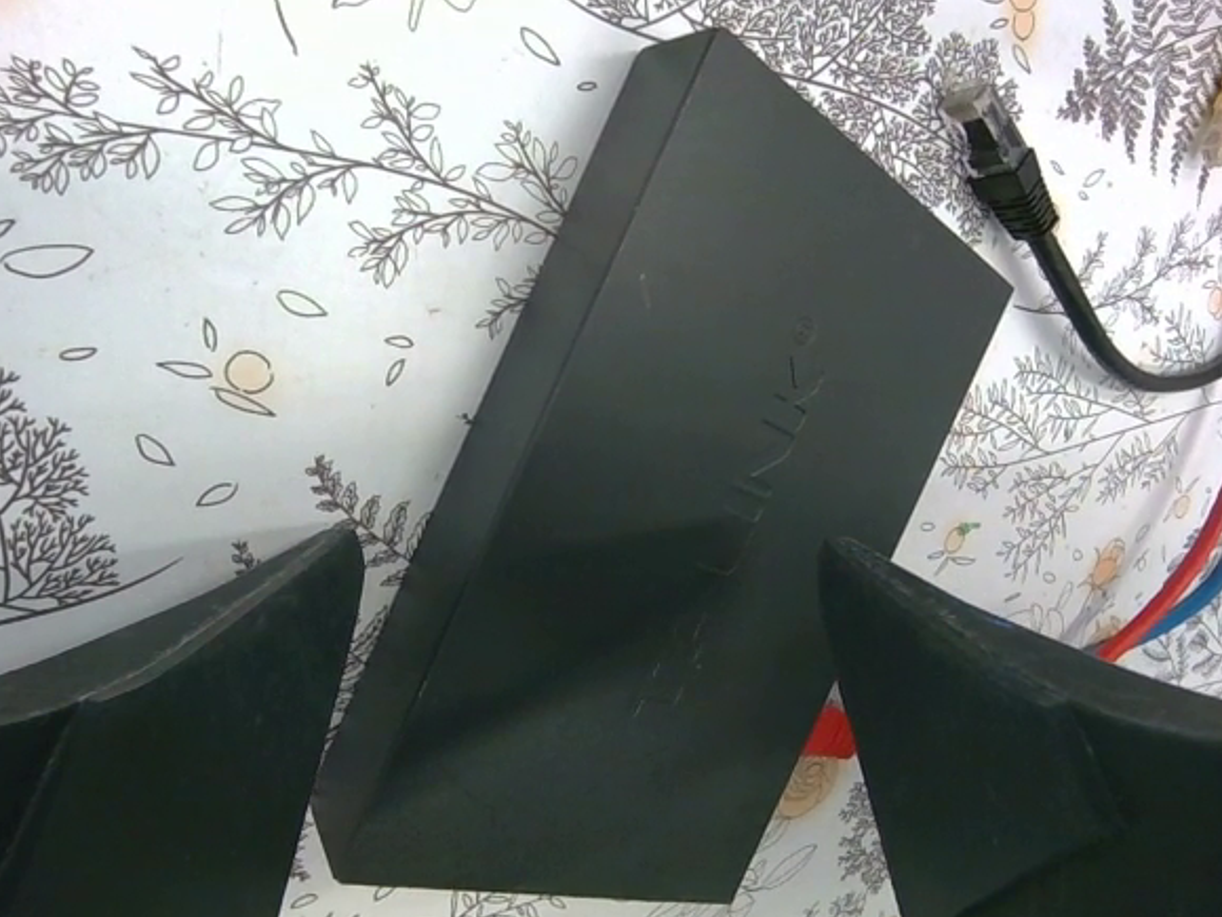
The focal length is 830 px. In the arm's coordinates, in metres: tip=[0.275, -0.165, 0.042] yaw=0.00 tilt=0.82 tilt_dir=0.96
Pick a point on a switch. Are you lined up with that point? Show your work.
Switch: at (677, 471)
Going straight down, the gripper lands at: (587, 554)
Error right in the image ≈ 0.018 m
Error up in the image ≈ 0.014 m
Image right, in the arm's axes = (cos(yaw), sin(yaw)) = (cos(0.00), sin(0.00)) = (1.000, 0.000)
Image up, in the arm's axes = (-sin(yaw), cos(yaw)) = (0.000, 1.000)
Move = error right · image right + error up · image up = 0.018 · (1.000, 0.000) + 0.014 · (0.000, 1.000) = (0.018, 0.014) m
Goal = tip + move = (0.275, -0.165) + (0.018, 0.014) = (0.293, -0.151) m
Distance to move = √(0.018² + 0.014²) = 0.023 m
Lined up (within 0.02 m)? 0.023 ≥ 0.02, so no
